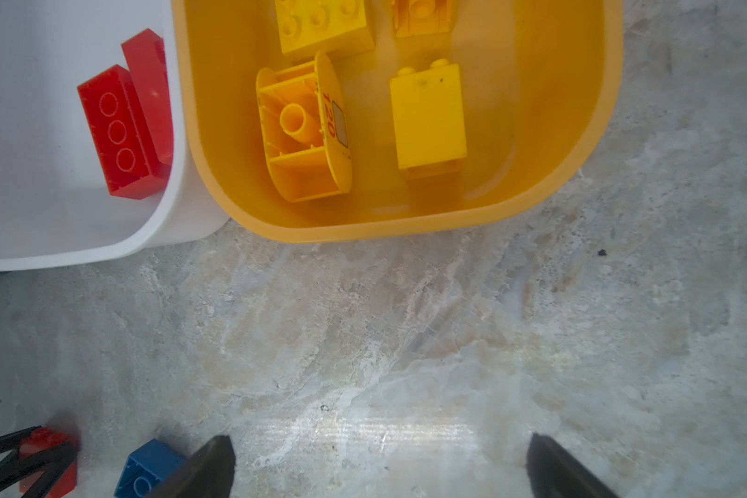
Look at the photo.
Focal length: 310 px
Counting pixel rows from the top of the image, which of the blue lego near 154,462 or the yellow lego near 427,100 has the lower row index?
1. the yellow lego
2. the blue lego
1

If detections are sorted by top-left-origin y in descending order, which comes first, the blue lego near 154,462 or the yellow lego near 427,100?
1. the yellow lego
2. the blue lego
2

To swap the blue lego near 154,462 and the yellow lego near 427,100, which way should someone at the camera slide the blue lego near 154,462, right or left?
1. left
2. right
2

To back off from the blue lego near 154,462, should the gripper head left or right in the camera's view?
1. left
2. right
2

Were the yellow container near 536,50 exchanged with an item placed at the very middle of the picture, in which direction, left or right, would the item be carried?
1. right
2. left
1

